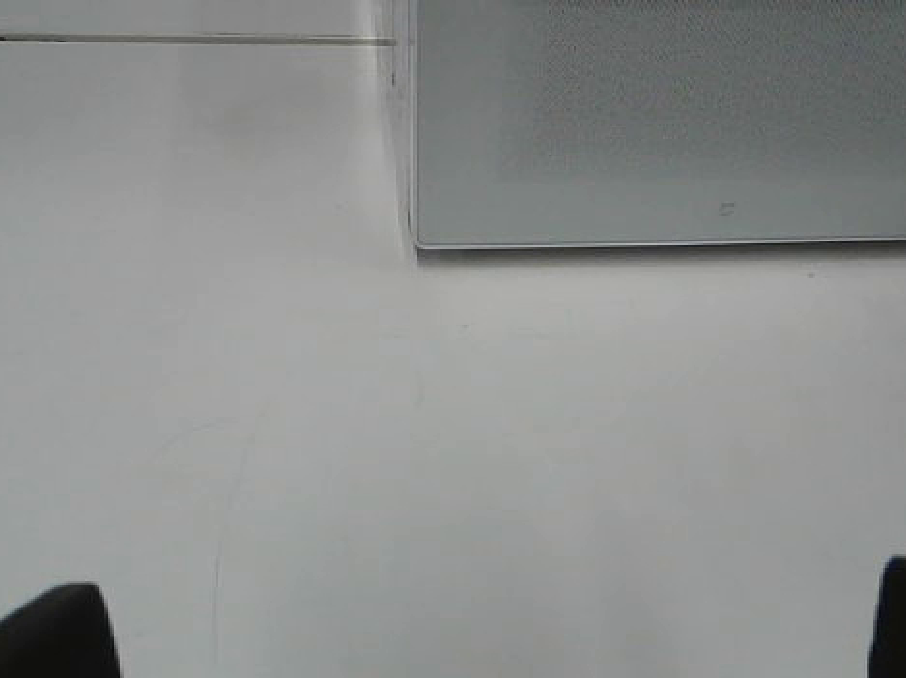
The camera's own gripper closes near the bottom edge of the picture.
How far is the white boxy microwave oven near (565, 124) displaced sideways from the gripper fingers, in cm? Return JSON. Use signs: + is right. Answer: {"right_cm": 4}
how much further forward from the gripper tips to the white boxy microwave oven
Give it in cm. Return JSON. Answer: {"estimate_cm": 39}
